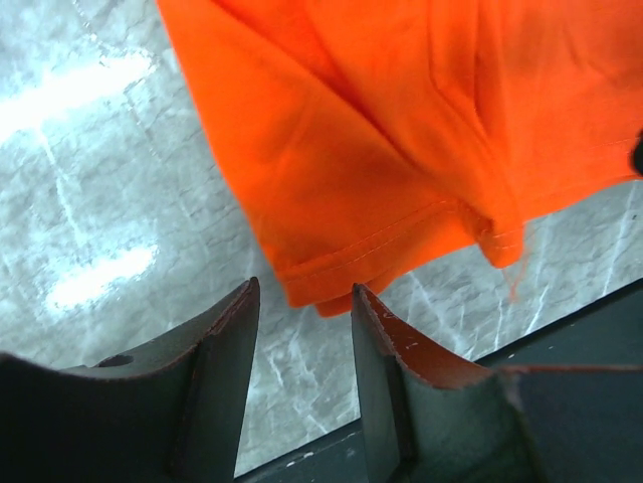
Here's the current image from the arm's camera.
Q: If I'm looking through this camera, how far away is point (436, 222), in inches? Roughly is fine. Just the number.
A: 7
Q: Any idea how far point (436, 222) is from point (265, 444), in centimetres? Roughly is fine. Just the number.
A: 15
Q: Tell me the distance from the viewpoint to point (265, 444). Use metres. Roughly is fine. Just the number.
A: 0.21
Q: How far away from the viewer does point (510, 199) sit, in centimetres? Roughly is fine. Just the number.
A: 16
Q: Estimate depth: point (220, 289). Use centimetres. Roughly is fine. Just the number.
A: 18
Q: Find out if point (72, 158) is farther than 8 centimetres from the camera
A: Yes
